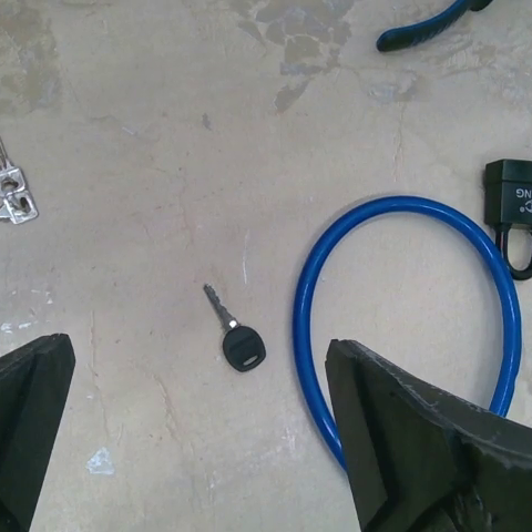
If this photo were mirrored top-to-bottom, would the black padlock located at (x=524, y=183) appear on the right or left of the key located at (x=244, y=346)?
right

Taking horizontal pixel position as a number rising toward the right, does the black padlock located at (x=524, y=183) score lower than the key located at (x=244, y=346)?
no

Trimming the image from the bottom edge upward, which of the key located at (x=244, y=346) or the black padlock located at (x=524, y=183) stays visible longer?
the black padlock

